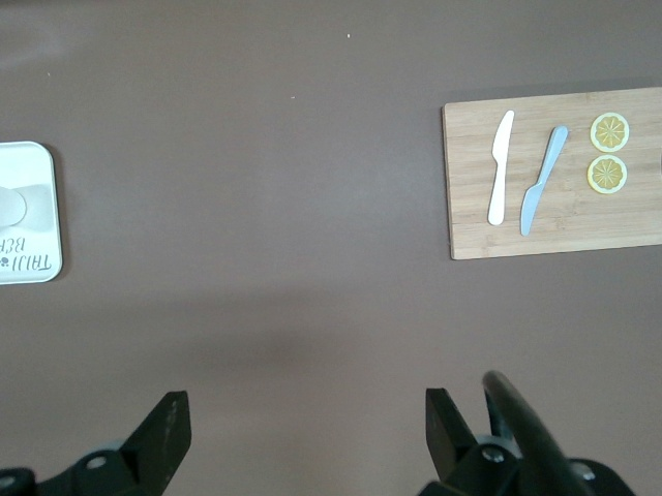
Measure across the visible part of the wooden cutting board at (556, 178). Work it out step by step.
Physical size ≈ 24.0 cm
Opposite edges: (550, 95), (562, 252)
Size in pixels = sqrt((562 - 550)^2 + (252 - 95)^2) = 157 px
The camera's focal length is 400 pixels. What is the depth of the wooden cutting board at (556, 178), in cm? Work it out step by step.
Distance = focal length * physical size / size in pixels = 400 * 24.0 / 157 = 61.1 cm
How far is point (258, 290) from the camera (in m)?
0.634
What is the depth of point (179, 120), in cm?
62.2
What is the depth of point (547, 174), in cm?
60.6
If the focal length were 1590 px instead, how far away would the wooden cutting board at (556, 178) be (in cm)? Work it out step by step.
Distance = focal length * physical size / size in pixels = 1590 * 24.0 / 157 = 243.1 cm
